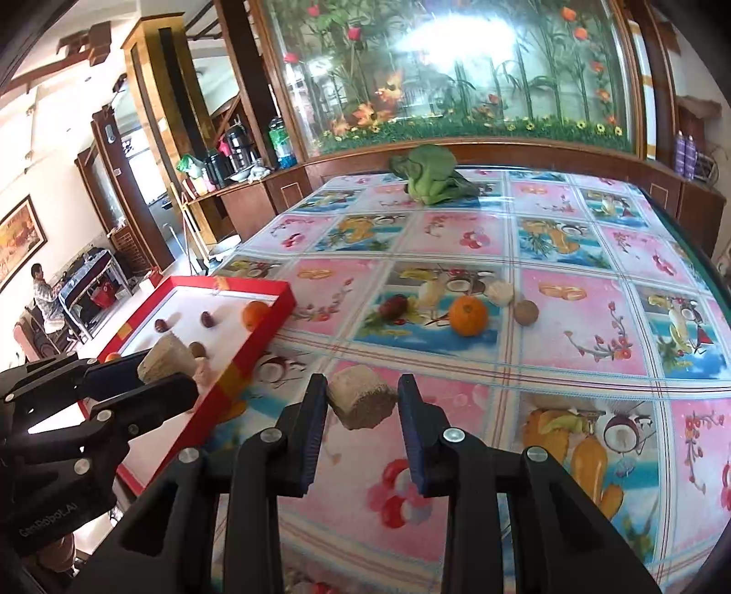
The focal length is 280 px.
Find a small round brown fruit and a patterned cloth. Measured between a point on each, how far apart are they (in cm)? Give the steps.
Small round brown fruit: at (394, 306), depth ≈ 25.6 cm
Patterned cloth: at (597, 366), depth ≈ 16.1 cm
Gap in the image plane ≈ 16.4 cm
Depth gap = 25.6 − 16.1 = 9.5 cm
Distance = √(gap in the image plane² + depth gap²) = √(16.4² + 9.5²) = 19.0 cm
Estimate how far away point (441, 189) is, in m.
0.433
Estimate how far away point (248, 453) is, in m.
0.066
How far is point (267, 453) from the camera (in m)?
0.067
